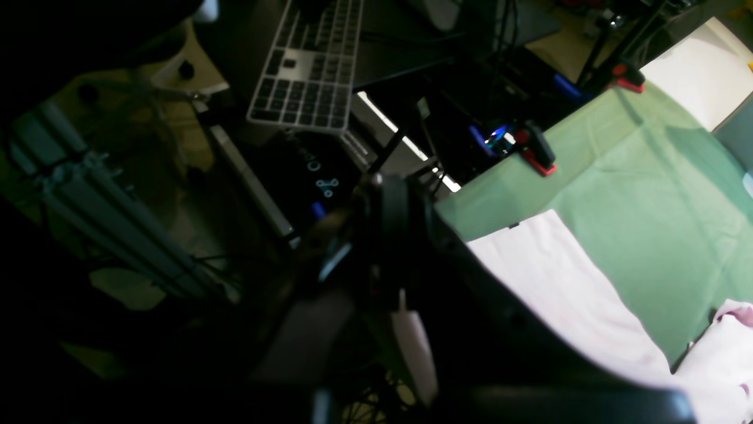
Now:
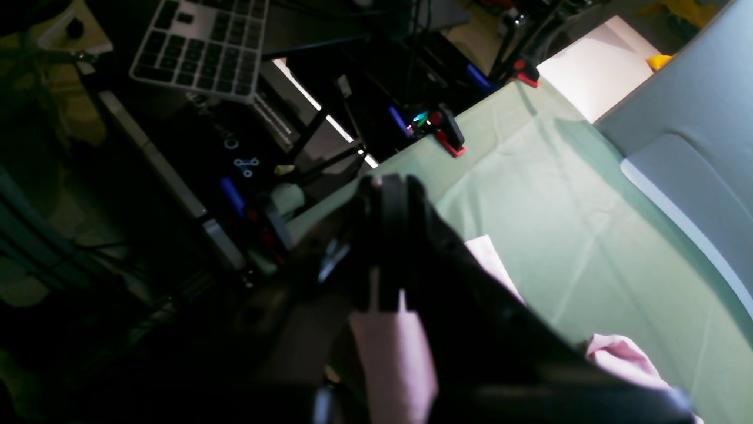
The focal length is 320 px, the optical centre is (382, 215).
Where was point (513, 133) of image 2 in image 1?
[612, 147]
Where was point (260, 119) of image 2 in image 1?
[341, 143]
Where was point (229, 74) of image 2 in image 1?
[325, 109]
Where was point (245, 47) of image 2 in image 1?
[338, 83]
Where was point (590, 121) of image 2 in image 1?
[708, 129]
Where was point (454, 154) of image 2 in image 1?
[543, 173]
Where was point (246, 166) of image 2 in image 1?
[326, 187]
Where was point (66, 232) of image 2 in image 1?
[180, 246]
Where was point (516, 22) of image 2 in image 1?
[612, 24]
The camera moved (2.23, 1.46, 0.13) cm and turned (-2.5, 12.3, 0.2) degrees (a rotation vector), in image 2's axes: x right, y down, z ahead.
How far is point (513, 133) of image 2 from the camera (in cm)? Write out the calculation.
In image 1: (612, 147)
Lens distortion: small
Corrected for the turn = (612, 147) rotated by (2.5, -12.3, -0.2) degrees = (522, 140)
Shift in x = 522 - 513 = 9 px, too small to triangulate
Estimated depth ~ 64.9 cm
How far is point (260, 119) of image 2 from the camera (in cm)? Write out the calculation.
In image 1: (341, 143)
Lens distortion: small
Corrected for the turn = (341, 143) rotated by (2.5, -12.3, -0.2) degrees = (267, 124)
Shift in x = 267 - 260 = 7 px, too small to triangulate
Estimated depth ~ 100.7 cm
